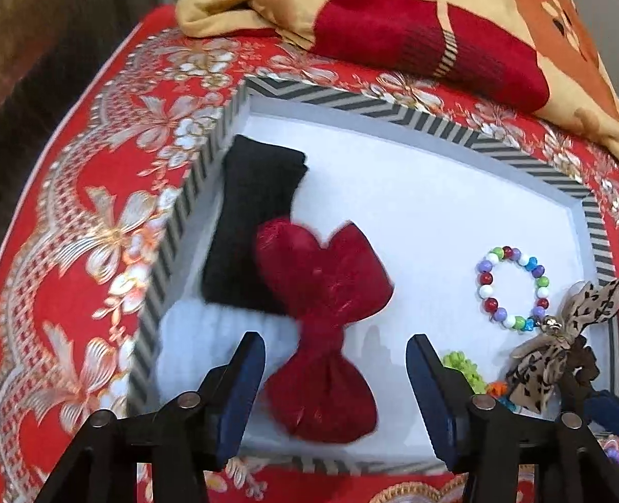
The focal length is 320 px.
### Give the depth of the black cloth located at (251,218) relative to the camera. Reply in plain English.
Along the camera's viewing axis, the black cloth located at (251,218) is 14.4 centimetres out.

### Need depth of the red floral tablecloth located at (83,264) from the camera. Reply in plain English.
The red floral tablecloth located at (83,264) has a depth from the camera of 17.1 centimetres.

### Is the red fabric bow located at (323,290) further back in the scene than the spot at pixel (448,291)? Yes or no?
No

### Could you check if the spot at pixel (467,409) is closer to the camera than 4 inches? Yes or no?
Yes

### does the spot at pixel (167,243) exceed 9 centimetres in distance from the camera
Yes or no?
Yes

